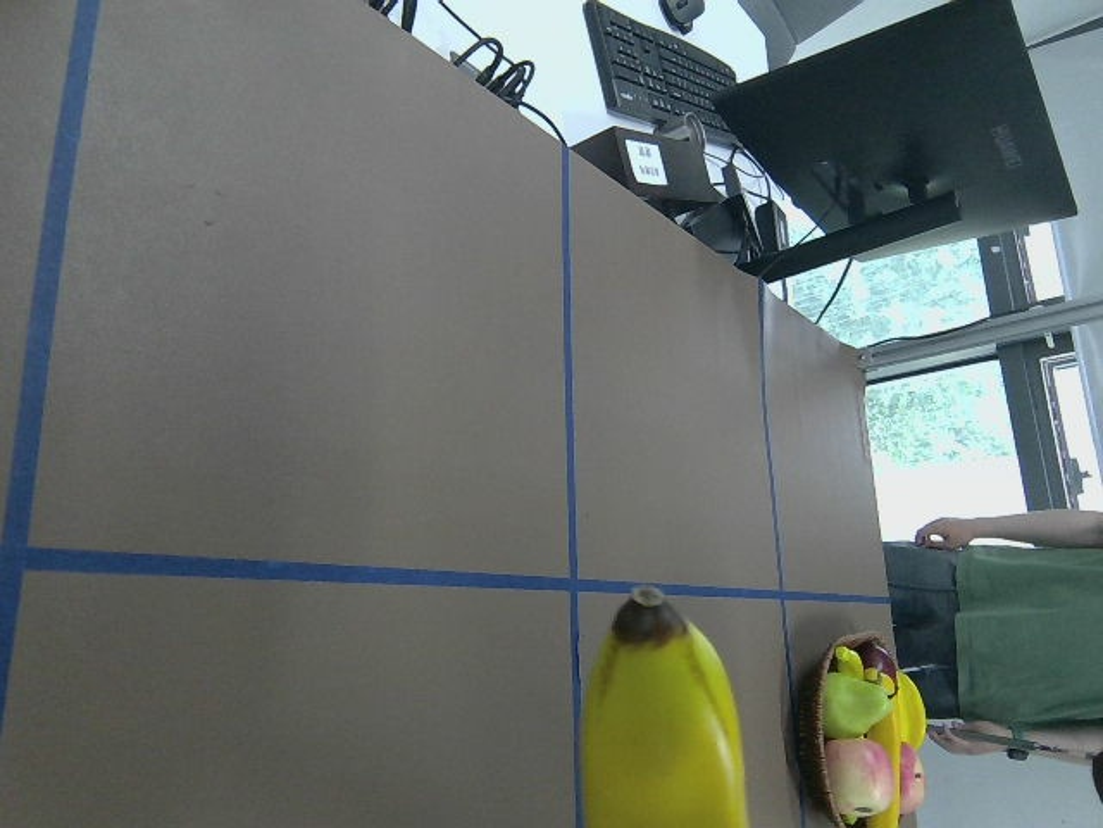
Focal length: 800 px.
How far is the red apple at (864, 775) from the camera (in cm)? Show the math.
Real size ≈ 6.6 cm
Edge pixels: (830, 780), (891, 772)
Size in pixels = sqrt((891 - 830)^2 + (780 - 772)^2) = 62 px
Distance from the camera = focal length * real size / size in pixels = 800 * 6.6 / 62 = 85.2 cm
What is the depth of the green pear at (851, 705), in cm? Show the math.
Real size ≈ 7.1 cm
Edge pixels: (822, 705), (890, 705)
Size in pixels = 890 - 822 = 68 px
Distance from the camera = focal length * real size / size in pixels = 800 * 7.1 / 68 = 83.5 cm
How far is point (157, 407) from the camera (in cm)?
40.4
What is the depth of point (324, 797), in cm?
43.7
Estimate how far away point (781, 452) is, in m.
1.007
